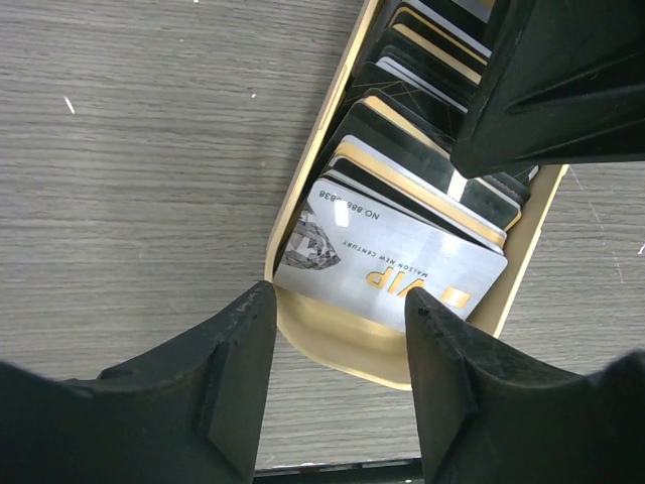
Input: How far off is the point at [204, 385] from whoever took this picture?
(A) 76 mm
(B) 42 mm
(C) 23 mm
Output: A
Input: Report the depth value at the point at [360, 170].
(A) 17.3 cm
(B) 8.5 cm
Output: A
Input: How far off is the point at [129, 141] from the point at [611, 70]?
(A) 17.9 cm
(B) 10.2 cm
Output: A
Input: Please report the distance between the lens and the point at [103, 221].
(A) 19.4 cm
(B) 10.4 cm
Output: A
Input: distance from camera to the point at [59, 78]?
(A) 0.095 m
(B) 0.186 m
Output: B
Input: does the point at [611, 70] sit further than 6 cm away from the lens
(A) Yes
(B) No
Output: A
